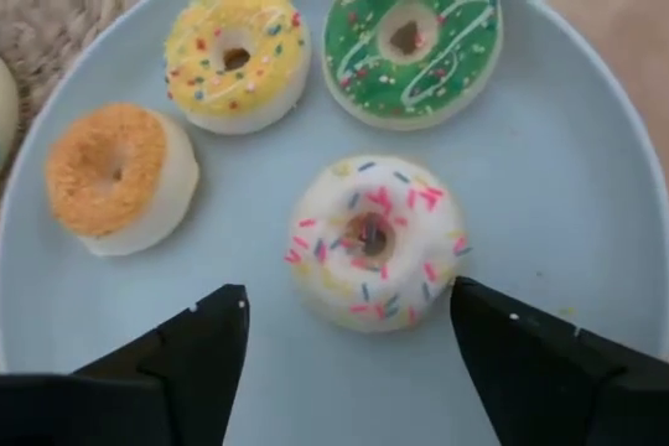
Measured from the fingertips, the yellow donut at (236, 56) is 80 mm away.
The gripper, to aim squarely at the green donut at (418, 50), must move in the image up.
For a straight-on approach to the orange donut at (118, 174), shift the end effector 69 mm to the left and 28 mm up.
Centering the claw on the blue plate at (585, 223) means moving it 56 mm to the right and 22 mm up.
In the left-right direction, the green donut at (418, 50) is displaced from the claw by 17 mm to the right.
